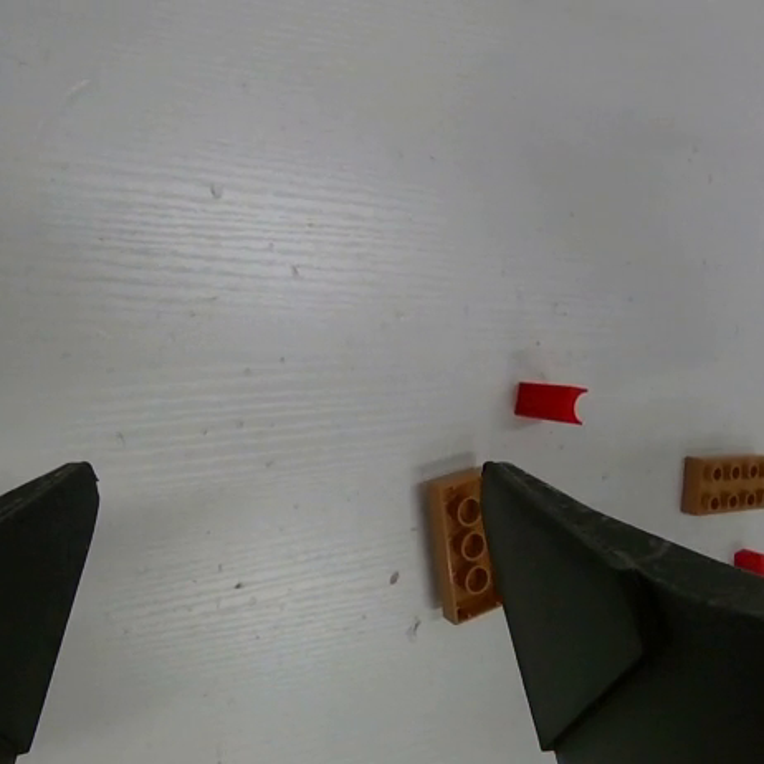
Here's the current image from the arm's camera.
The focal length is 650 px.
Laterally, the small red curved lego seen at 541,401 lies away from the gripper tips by 4.3 inches right.
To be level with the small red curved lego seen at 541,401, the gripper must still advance 3.9 inches.
